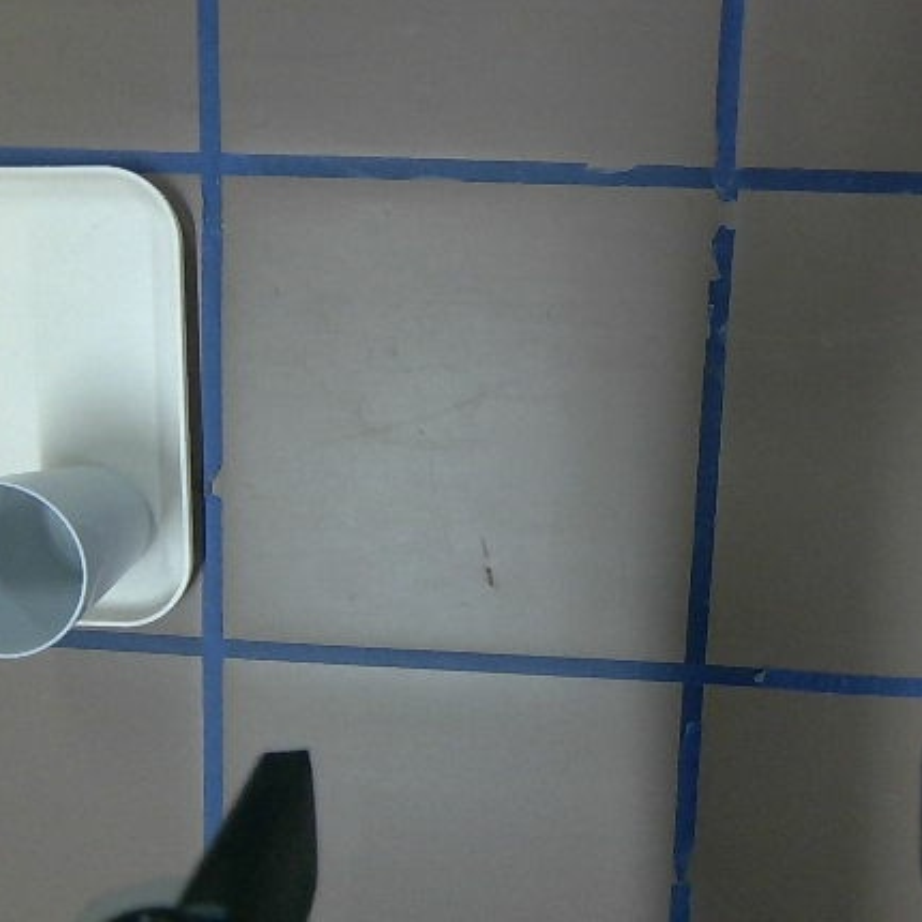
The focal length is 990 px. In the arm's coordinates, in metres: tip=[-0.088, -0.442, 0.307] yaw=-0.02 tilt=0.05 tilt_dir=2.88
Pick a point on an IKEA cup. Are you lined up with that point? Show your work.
IKEA cup: pixel (18, 556)
Going straight down, the gripper lands at: (600, 463)
Offset right in the image ≈ -0.275 m
Offset up in the image ≈ -0.035 m
Image right, in the arm's axes = (cos(yaw), sin(yaw)) = (cos(-0.02), sin(-0.02)) = (1.000, -0.020)
Image up, in the arm's axes = (-sin(yaw), cos(yaw)) = (0.020, 1.000)
Move = offset right × image right + offset up × image up = -0.275 × (1.000, -0.020) + (-0.035) × (0.020, 1.000) = (-0.276, -0.030) m
Goal = tip + move = (-0.088, -0.442) + (-0.276, -0.030) = (-0.364, -0.472) m
Distance to move = √((-0.276)² + (-0.030)²) = 0.278 m
Lined up (within 0.02 m)? 0.278 ≥ 0.02, so no
